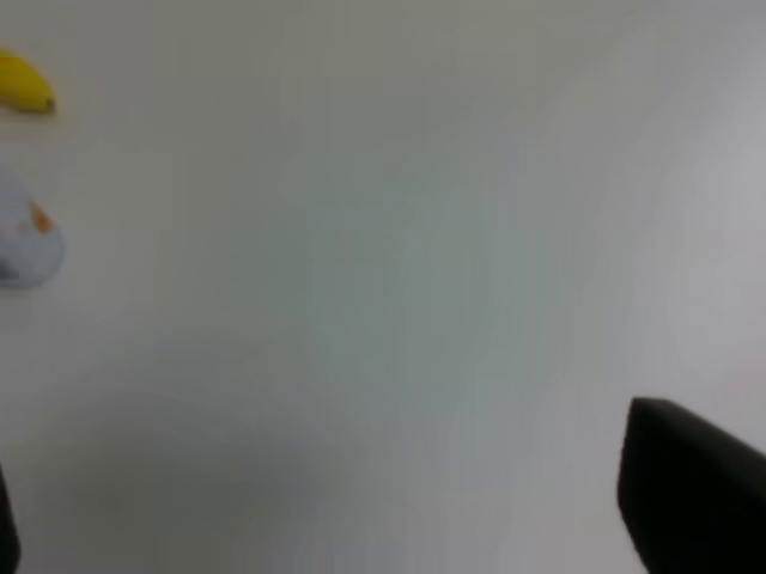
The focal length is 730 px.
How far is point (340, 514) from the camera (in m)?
0.37
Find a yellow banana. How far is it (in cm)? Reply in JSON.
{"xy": [25, 85], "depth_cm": 48.0}
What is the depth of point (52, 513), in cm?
38.1
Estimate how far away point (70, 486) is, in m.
0.39
